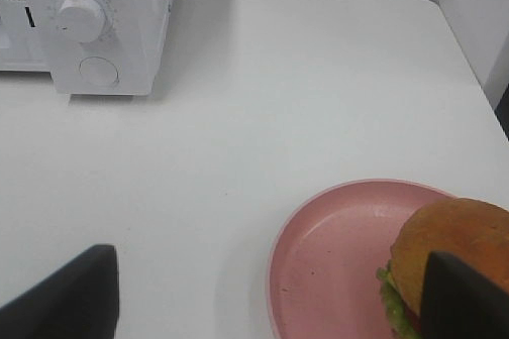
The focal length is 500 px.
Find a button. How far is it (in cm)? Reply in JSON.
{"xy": [97, 70], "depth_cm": 48.5}
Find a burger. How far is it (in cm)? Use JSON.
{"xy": [492, 240], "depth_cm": 27.1}
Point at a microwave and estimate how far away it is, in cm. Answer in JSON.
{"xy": [70, 3], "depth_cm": 42.4}
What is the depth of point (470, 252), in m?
0.273
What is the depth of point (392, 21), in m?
0.652
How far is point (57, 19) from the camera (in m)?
0.446
